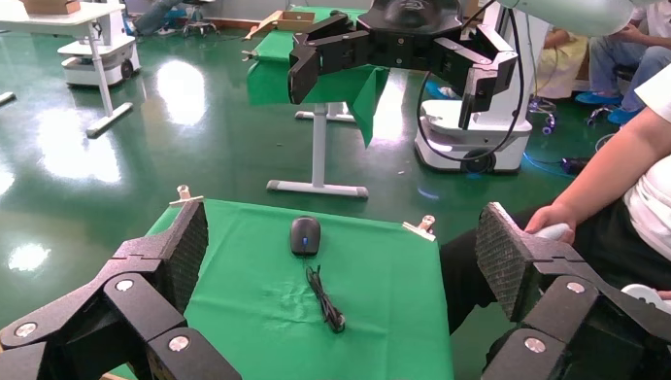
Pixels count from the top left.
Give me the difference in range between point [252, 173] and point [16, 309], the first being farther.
approx. 0.76 meters
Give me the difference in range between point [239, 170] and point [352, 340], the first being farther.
approx. 1.40 meters
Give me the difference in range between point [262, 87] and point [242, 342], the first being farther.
approx. 0.98 meters
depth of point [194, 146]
approx. 2.18 meters
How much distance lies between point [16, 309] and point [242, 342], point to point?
approx. 1.07 meters
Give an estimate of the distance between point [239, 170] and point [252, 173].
approx. 0.07 meters
